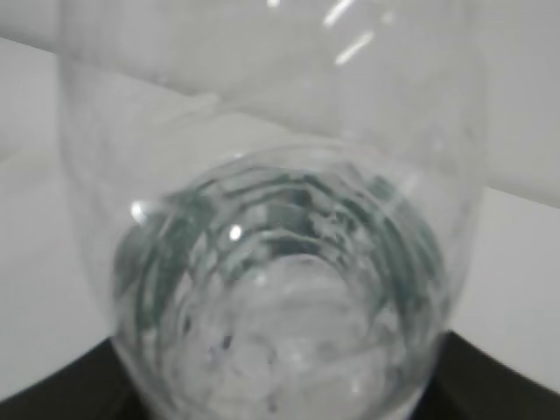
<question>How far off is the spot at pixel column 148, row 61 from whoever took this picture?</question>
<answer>Approximately 52.4 centimeters.</answer>
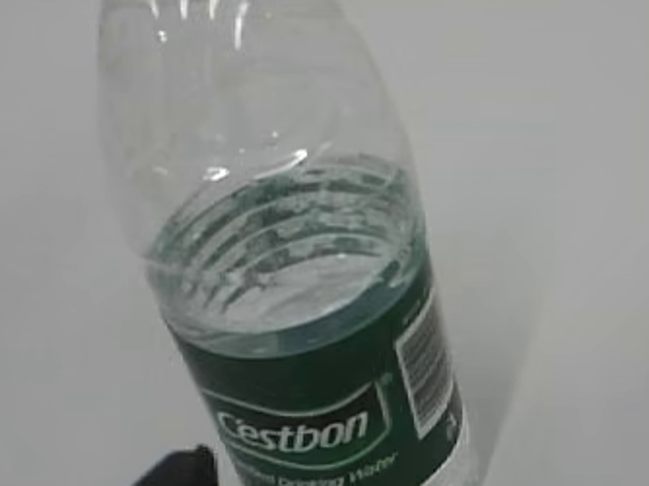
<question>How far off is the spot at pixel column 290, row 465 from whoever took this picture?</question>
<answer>Approximately 20.2 centimeters.</answer>
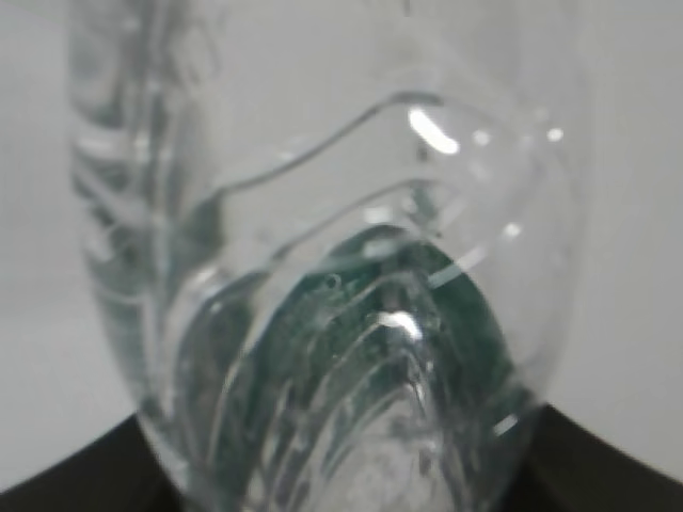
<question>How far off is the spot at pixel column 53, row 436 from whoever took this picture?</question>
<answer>Approximately 31.2 centimeters.</answer>
